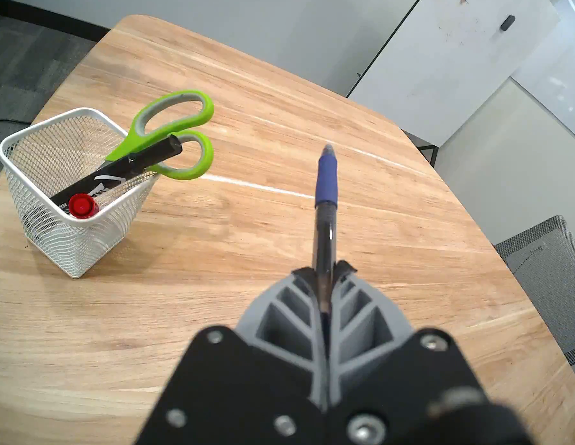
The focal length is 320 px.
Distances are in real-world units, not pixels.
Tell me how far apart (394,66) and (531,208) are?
157.3 centimetres

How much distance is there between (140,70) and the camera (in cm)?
51.8

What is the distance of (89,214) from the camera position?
0.689 feet

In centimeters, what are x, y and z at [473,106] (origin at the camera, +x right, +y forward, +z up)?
(161.3, 241.8, 100.4)

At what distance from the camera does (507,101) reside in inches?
93.70

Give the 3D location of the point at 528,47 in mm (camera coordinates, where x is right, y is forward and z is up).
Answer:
(1911, 1978, 1378)

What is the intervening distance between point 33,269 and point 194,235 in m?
0.165

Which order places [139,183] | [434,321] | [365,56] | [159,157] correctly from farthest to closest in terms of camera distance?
[365,56]
[434,321]
[139,183]
[159,157]

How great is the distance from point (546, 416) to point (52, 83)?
214.8cm

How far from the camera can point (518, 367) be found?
53.3 centimetres

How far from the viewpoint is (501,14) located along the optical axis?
1746mm

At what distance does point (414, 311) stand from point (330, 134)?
17.73 inches

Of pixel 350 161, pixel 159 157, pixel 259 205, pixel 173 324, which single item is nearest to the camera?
pixel 159 157

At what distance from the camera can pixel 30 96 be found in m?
1.260

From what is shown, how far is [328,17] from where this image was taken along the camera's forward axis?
1918 millimetres

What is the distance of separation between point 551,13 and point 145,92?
2894 millimetres

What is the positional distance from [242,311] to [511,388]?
1.670ft

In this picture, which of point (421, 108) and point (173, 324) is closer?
point (173, 324)

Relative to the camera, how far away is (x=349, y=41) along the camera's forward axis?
2.077 metres

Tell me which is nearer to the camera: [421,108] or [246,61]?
[246,61]

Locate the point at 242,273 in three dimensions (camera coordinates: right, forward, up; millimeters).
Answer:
(-54, 377, -61)

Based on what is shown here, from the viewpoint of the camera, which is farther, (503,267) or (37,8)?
(37,8)

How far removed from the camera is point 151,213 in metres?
0.365
